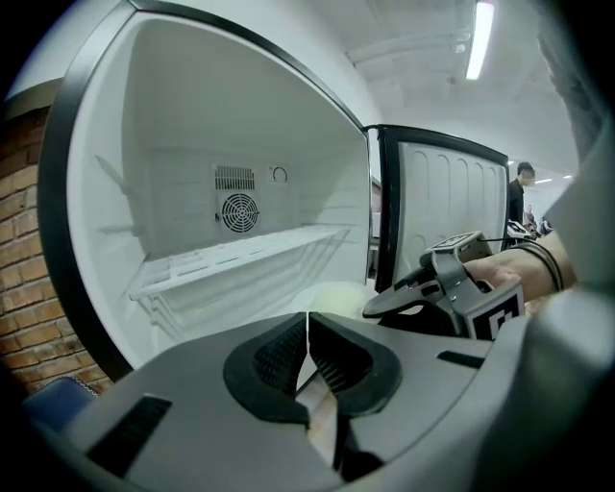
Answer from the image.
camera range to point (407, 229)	27.1 cm
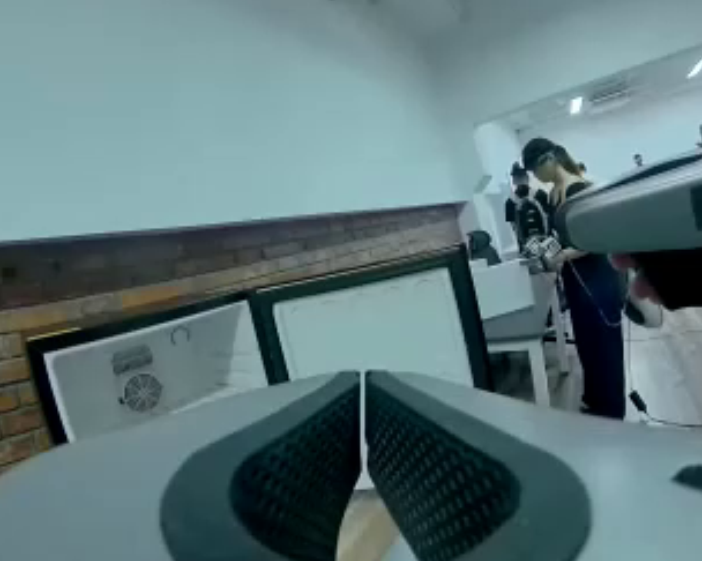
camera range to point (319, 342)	65.3 cm
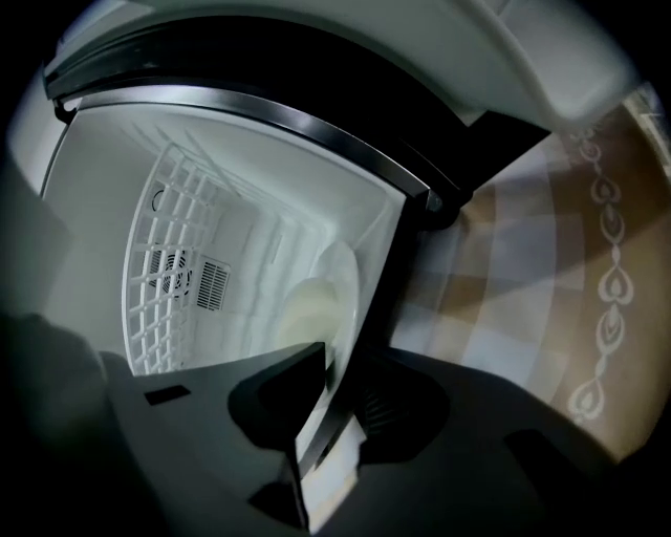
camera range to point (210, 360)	24.8 cm
